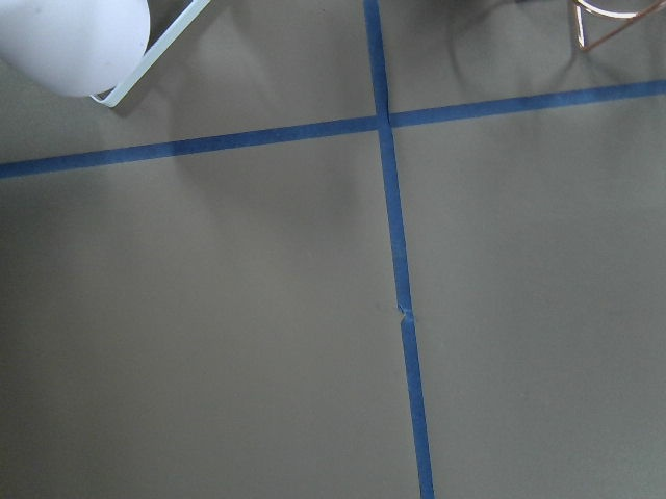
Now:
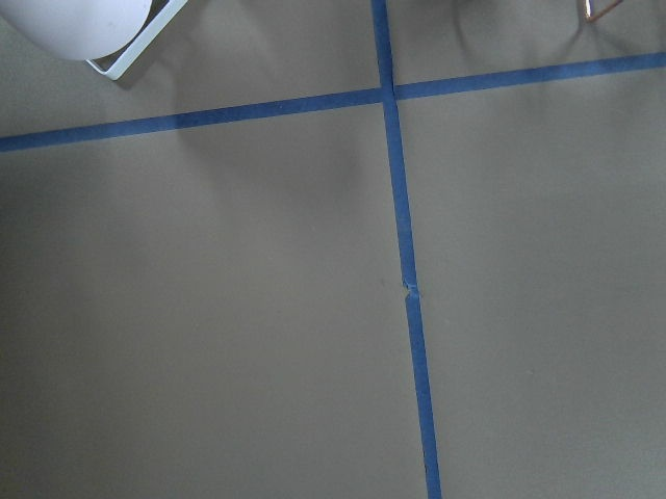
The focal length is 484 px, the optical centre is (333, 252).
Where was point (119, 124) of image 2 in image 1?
[116, 150]
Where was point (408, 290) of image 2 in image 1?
[403, 315]
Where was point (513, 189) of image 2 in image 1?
[507, 216]
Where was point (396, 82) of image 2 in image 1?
[392, 110]
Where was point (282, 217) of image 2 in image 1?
[279, 243]
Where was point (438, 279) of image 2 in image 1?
[433, 304]
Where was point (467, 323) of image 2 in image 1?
[462, 347]
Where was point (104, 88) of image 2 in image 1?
[101, 116]
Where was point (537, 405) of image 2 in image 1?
[530, 428]
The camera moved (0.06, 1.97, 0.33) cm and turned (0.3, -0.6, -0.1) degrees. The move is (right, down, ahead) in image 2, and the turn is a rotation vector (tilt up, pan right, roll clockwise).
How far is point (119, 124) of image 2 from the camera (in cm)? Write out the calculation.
In image 1: (116, 150)
Lens distortion: small
Without the rotation = (116, 150) rotated by (-0.3, 0.6, 0.1) degrees = (122, 153)
Parallax in y = 153 - 124 = 29 px
Pixels from centre = 153 - 252 = -99 px
Depth = (focal length × move down - pixels from centre × move ahead) / parallax = (484 × 1.97 - (-99) × 0.33) / 29 = (953.48 - (-32.67)) / 29 = 986.15 / 29 = 34.0 cm
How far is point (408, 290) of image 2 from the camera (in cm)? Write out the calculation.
In image 1: (403, 315)
Lens distortion: small
Without the rotation = (403, 315) rotated by (-0.3, 0.6, 0.1) degrees = (408, 318)
Parallax in y = 318 - 290 = 28 px
Pixels from centre = 318 - 252 = 66 px
Depth = (focal length × move down - pixels from centre × move ahead) / parallax = (484 × 1.97 - 66 × 0.33) / 28 = (953.48 - 21.78) / 28 = 931.7 / 28 = 33.3 cm
